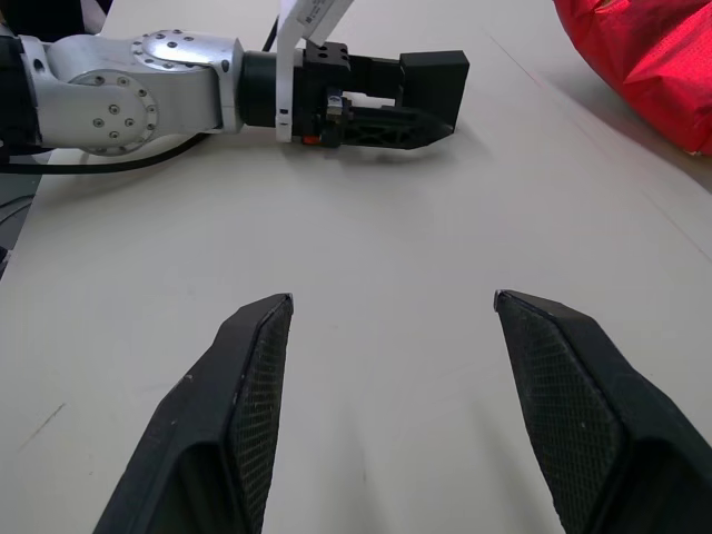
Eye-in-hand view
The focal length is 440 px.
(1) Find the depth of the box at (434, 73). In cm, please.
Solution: 27.5
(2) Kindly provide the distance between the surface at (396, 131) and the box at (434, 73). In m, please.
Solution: 0.044
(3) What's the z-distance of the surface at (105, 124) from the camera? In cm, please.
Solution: 24.9
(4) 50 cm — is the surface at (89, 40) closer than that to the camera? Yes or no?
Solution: Yes.
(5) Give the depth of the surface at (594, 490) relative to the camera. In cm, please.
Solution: 6.4
